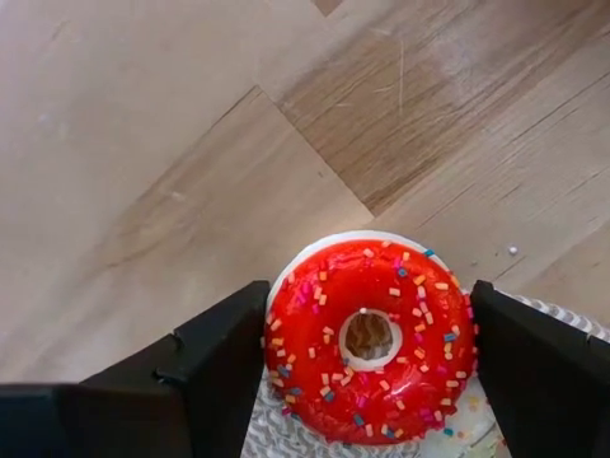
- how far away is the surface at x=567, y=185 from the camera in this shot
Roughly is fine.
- 10 cm
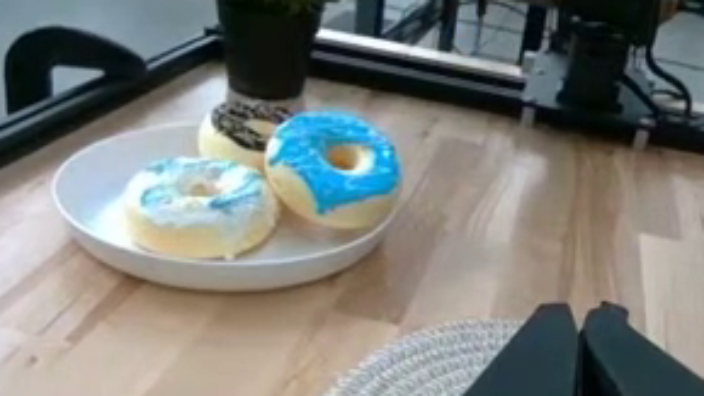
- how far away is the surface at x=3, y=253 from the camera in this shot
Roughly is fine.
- 44 cm
